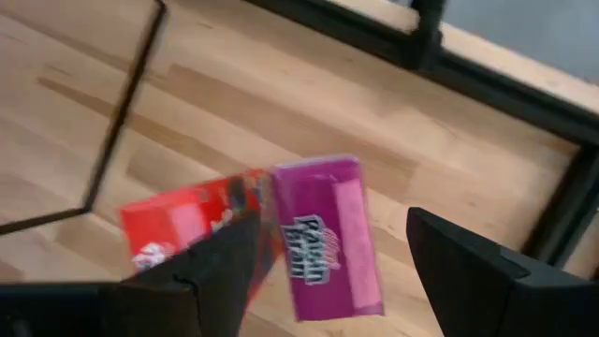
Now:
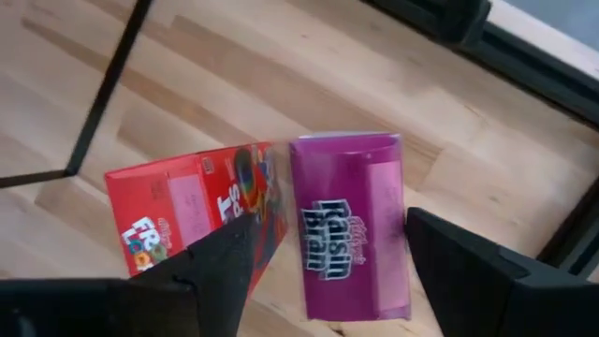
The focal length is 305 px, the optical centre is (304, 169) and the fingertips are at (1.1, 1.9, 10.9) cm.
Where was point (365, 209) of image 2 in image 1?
[336, 222]
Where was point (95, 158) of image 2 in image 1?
[107, 195]
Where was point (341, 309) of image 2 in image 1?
[324, 309]
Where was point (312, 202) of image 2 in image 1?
[290, 219]
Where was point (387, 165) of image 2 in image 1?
[351, 184]
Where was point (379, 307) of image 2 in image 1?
[356, 305]
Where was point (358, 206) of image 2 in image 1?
[330, 220]
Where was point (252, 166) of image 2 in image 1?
[245, 192]
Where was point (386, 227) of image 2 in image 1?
[354, 236]
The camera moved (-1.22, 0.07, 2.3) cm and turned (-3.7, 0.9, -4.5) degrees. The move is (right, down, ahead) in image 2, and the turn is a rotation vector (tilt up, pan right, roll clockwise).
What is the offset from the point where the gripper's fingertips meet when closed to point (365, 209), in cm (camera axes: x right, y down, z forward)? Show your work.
In image 1: (336, 222)
Lens distortion: small
Corrected for the turn = (336, 222) rotated by (3.7, -0.9, 4.5) degrees = (327, 204)
Disparity in x = 327 - 365 = -38 px
Pixels from centre = 327 - 304 = 23 px
Depth = (focal length × move right - pixels from centre × move ahead) / disparity = (305 × (-1.22) - 23 × 2.3) / (-38) = (-372.1 - 52.9) / (-38) = -425 / (-38) = 11.2 cm
Right of the camera = (x - centre x) × depth / focal length = (365 - 304) × 11.2 / 305 = 2.2 cm
Down from the camera = (y - centre y) × depth / focal length = (209 - 169) × 11.2 / 305 = 1.5 cm
From the fingertips = (right, down, depth) - fingertips = (2.2, 1.5, 11.2) - (1.1, 1.9, 10.9) = (1.1, -0.4, 0.3) cm
If I closed now, would that point be between the fingertips? yes
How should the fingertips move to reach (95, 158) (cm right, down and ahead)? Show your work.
In image 1: (107, 195)
Lens distortion: small
Corrected for the turn = (107, 195) rotated by (3.7, -0.9, 4.5) degrees = (100, 160)
Disparity in x = 100 - 95 = 5 px, too small to triangulate
Depth by eye ≈ 25.6 cm
Right of the camera ≈ -17.8 cm
Down from the camera ≈ -0.9 cm
From the fingertips = (right, down, depth) - fingertips = (-17.8, -0.9, 25.6) - (1.1, 1.9, 10.9) = (-18.9, -2.8, 14.7) cm
If I closed now, would that point be between the fingertips? no
